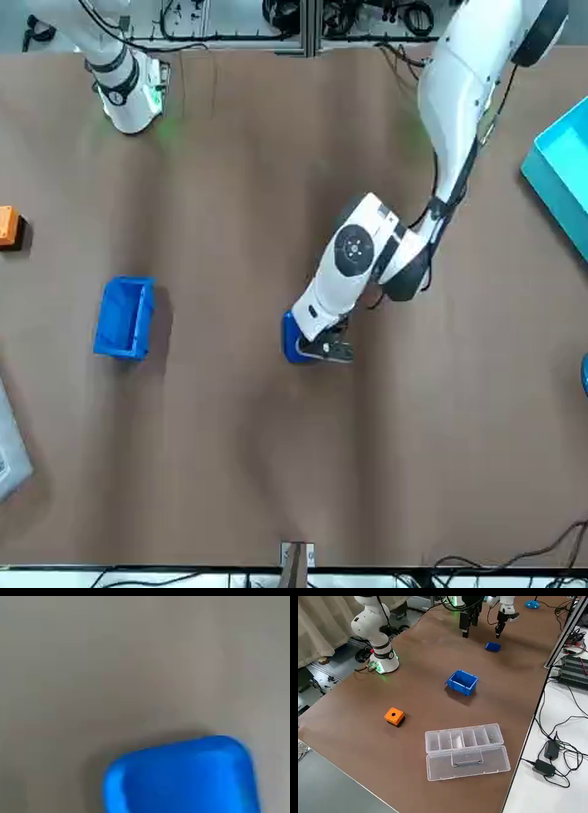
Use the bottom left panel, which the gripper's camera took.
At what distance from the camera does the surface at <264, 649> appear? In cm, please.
Its depth is about 23.4 cm.
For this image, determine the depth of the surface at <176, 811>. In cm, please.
The camera is 21.2 cm from the surface at <176, 811>.
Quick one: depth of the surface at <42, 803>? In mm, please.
It's 223 mm away.
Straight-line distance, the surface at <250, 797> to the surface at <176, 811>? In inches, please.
Close to 1.8 in.
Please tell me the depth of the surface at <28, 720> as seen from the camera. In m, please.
Looks like 0.221 m.
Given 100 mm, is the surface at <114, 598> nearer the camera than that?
no
